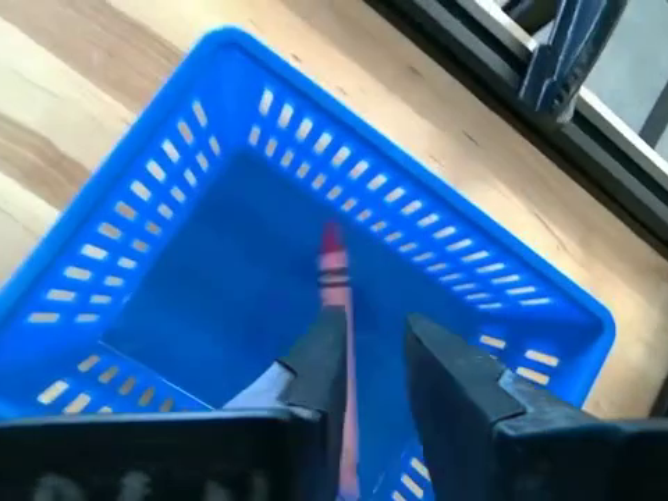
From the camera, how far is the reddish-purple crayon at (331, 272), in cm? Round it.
17
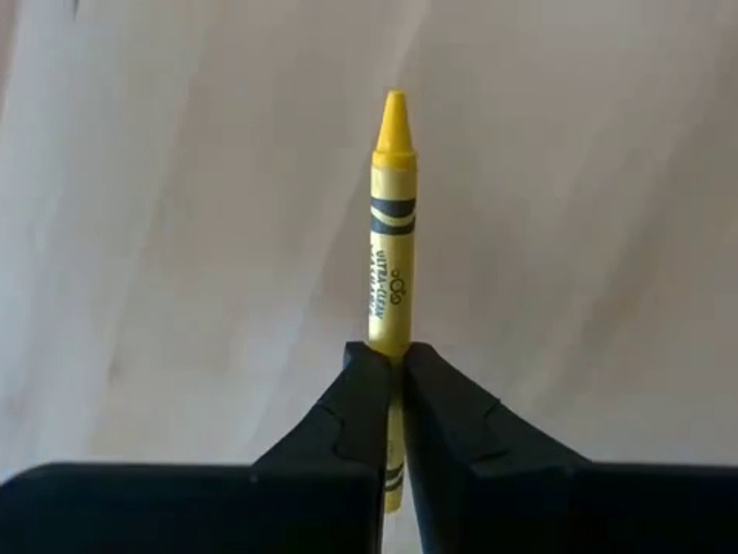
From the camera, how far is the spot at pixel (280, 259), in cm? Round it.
12
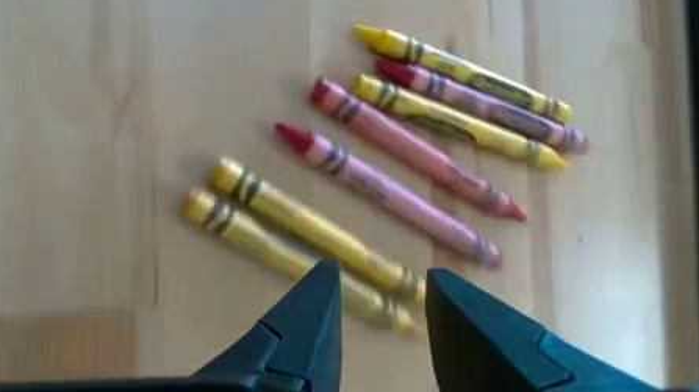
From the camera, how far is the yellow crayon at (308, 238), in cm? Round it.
16
